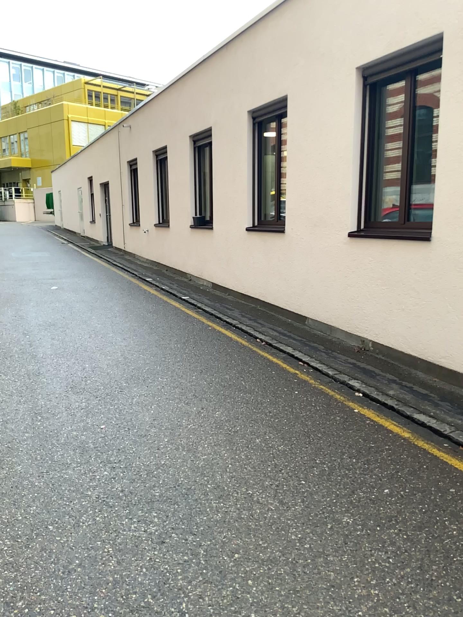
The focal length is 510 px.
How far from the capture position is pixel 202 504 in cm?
268

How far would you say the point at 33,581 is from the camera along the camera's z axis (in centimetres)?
211

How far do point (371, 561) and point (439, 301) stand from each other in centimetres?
282

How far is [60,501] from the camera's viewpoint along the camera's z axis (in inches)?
105

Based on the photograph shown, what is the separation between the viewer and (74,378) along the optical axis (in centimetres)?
448

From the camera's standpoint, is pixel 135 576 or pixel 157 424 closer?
pixel 135 576

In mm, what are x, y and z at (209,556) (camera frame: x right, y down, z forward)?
(-92, 1134, 2277)

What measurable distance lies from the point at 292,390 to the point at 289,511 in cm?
186

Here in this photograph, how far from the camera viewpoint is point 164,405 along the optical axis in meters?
4.00

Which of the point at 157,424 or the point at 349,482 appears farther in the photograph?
the point at 157,424

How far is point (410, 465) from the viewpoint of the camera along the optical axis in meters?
3.18

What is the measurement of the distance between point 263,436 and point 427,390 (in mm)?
1711

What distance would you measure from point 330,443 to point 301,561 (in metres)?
1.24

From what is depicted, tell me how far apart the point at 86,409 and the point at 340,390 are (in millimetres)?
2135

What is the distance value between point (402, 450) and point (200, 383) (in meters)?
1.84

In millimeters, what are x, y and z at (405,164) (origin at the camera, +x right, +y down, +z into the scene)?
(1603, -1266, 4703)

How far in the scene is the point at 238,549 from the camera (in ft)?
7.65

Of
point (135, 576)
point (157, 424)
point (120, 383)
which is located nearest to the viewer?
point (135, 576)

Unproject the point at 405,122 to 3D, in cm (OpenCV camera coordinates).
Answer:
(160, -164, 470)

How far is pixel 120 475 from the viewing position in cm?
294

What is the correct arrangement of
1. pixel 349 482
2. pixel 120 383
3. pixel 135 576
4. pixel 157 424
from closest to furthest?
1. pixel 135 576
2. pixel 349 482
3. pixel 157 424
4. pixel 120 383

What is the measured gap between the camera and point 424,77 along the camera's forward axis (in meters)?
4.50

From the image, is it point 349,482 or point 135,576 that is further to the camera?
point 349,482
